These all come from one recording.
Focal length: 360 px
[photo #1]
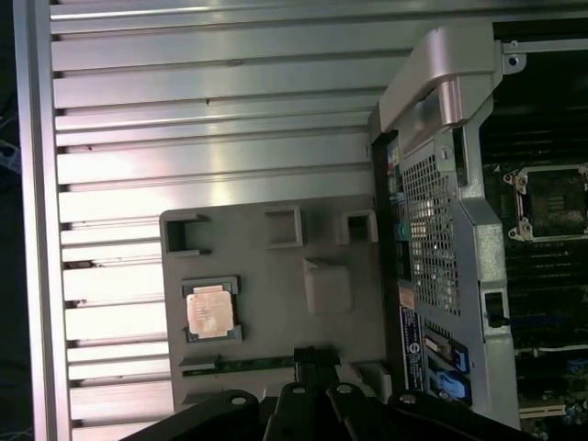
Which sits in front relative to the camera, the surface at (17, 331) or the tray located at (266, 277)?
The tray located at (266, 277).
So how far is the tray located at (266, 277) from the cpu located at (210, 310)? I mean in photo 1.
About 61mm.
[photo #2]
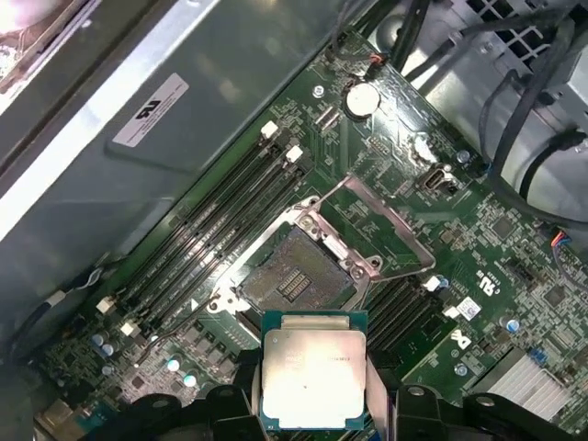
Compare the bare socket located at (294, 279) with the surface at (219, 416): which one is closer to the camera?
The surface at (219, 416).
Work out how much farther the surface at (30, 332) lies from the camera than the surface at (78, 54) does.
About 109mm.
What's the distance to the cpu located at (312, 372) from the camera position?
About 146mm.
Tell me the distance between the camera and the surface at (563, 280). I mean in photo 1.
About 357mm.
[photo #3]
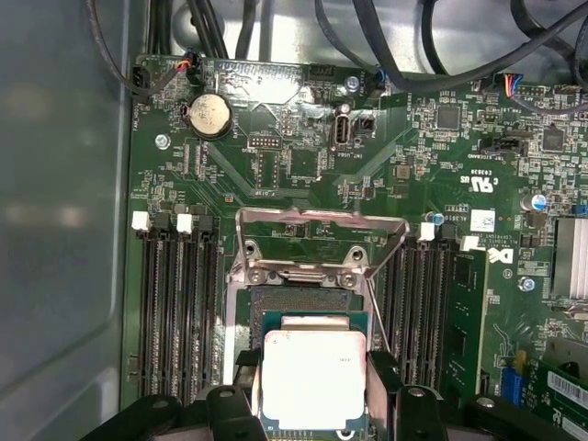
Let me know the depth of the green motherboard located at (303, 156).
About 187mm.
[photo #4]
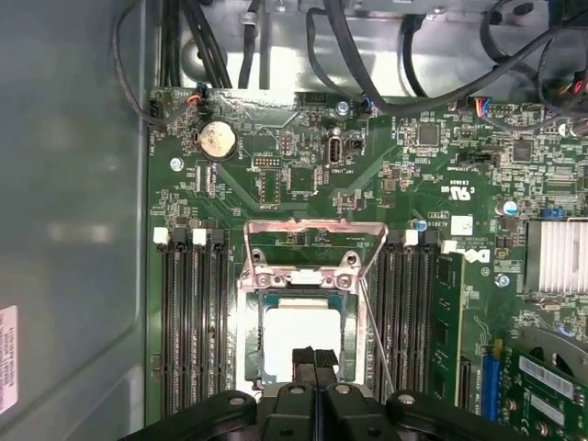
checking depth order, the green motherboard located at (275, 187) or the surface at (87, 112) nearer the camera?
The surface at (87, 112).
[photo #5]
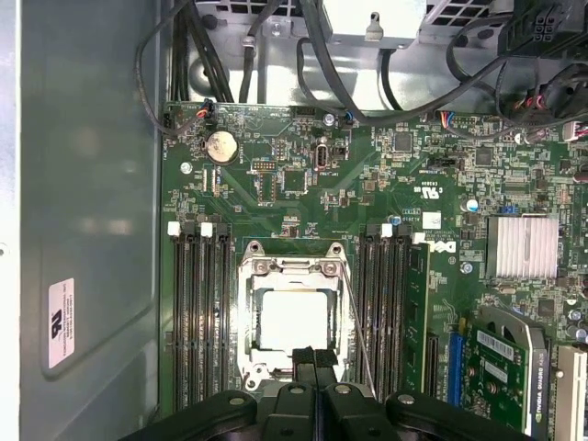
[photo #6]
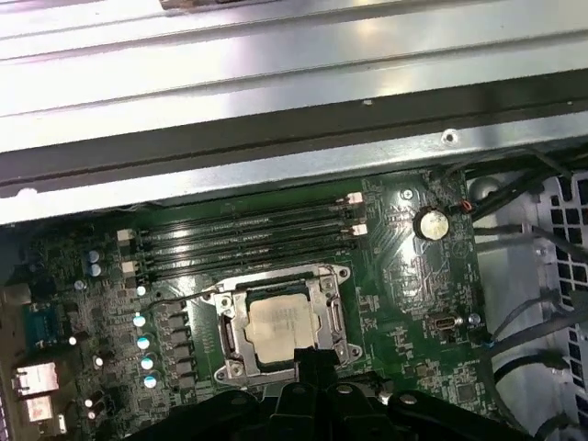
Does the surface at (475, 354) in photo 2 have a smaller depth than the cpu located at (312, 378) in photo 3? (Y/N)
N.
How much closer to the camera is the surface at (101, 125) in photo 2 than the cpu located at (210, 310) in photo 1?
260mm.
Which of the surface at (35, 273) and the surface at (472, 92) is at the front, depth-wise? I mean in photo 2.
The surface at (35, 273).
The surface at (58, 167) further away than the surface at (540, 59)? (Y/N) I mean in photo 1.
Y.
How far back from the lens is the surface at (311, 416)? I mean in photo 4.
About 98mm.
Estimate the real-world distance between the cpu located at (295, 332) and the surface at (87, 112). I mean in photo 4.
About 149mm.
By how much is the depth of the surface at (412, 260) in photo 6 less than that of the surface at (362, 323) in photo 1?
109mm.
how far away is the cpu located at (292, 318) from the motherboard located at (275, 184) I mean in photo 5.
About 91mm.
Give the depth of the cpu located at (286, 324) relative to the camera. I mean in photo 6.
About 242mm.
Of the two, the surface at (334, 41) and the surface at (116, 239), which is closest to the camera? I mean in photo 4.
The surface at (116, 239).
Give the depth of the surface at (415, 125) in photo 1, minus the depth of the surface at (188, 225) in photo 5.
61mm.
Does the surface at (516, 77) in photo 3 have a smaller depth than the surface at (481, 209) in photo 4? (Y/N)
Y.
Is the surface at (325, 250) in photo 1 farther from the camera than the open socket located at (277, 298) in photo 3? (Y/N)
Y.
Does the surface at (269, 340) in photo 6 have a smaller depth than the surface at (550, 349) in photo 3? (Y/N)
N.
